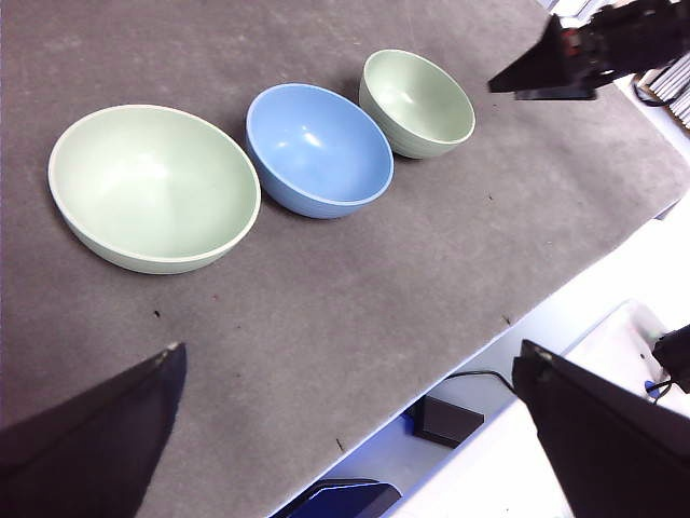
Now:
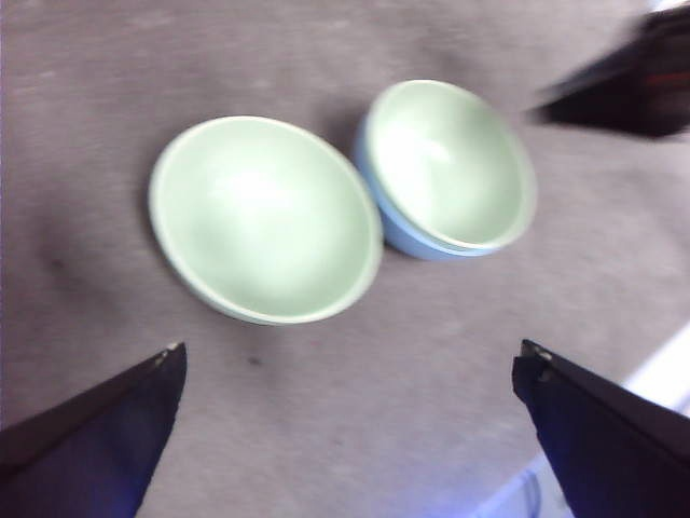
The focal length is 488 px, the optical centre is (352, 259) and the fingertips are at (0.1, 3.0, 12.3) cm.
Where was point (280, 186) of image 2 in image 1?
[176, 166]
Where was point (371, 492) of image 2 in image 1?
[269, 413]
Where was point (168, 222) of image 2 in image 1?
[65, 197]
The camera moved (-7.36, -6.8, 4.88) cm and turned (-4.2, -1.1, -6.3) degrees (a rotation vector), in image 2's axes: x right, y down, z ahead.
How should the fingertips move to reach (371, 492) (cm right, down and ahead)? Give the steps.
Same point in image 1: (269, 413)
Lens distortion: small
With the camera's turn undone = (269, 413) rotated by (4.2, 1.1, 6.3) degrees = (266, 365)
Parallax in y = 365 − 492 = -127 px
Pixels from centre = 365 − 259 = 106 px
Depth = (focal length × move down − pixels from centre × move ahead) / parallax = (488 × (-6.8) − 106 × 4.88) / (-127) = (-3318.4 − 517.28) / (-127) = -3835.68 / (-127) = 30.2 cm
Right of the camera = (x − centre x) × depth / focal length = (371 − 352) × 30.2 / 488 = 1.2 cm
Down from the camera = (y − centre y) × depth / focal length = (492 − 259) × 30.2 / 488 = 14.4 cm
From the fingertips = (right, down, depth) − fingertips = (1.2, 14.4, 30.2) − (0.1, 3.0, 12.3) = (1.1, 11.4, 17.9) cm
Would closing now pinch that exact spot? no
